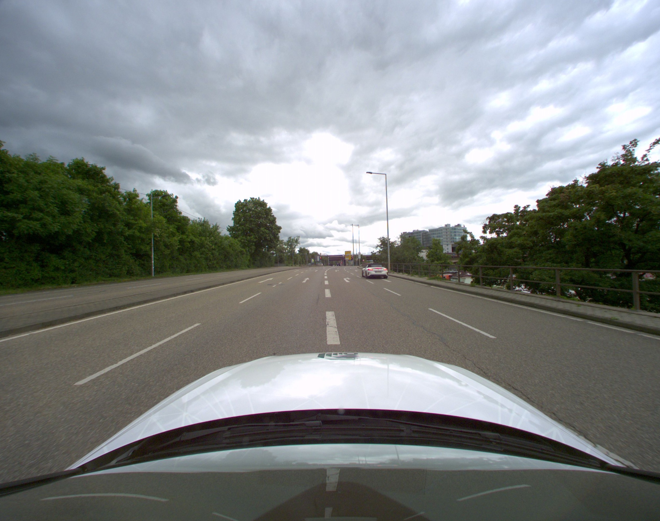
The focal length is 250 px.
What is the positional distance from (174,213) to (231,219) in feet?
100

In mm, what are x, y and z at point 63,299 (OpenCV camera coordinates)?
(-11156, 1656, 10138)

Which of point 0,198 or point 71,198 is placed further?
point 71,198

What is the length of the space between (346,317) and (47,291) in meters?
16.9

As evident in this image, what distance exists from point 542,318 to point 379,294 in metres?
5.91

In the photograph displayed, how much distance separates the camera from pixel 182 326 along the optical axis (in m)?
5.89

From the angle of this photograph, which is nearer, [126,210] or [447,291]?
[447,291]

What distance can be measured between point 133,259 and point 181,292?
17.1 meters

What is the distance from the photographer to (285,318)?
6.64 meters

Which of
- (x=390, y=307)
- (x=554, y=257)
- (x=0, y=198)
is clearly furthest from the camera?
(x=0, y=198)

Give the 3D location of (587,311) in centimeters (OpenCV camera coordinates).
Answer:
(666, 136, 652)

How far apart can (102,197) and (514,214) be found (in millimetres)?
26189

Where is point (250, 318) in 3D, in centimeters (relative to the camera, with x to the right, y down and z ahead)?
(-224, 158, 658)

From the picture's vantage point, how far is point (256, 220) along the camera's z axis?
53.0 meters

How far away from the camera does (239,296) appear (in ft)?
35.6

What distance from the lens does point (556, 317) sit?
649cm

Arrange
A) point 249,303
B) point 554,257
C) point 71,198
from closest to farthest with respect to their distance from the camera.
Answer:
point 249,303 → point 554,257 → point 71,198

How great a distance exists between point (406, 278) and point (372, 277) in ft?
9.45

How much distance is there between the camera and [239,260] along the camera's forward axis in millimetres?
45692

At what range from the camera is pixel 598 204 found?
25.9ft

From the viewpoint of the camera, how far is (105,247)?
62.0 ft

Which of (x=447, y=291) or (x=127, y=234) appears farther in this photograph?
(x=127, y=234)

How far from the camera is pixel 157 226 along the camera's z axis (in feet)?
73.1
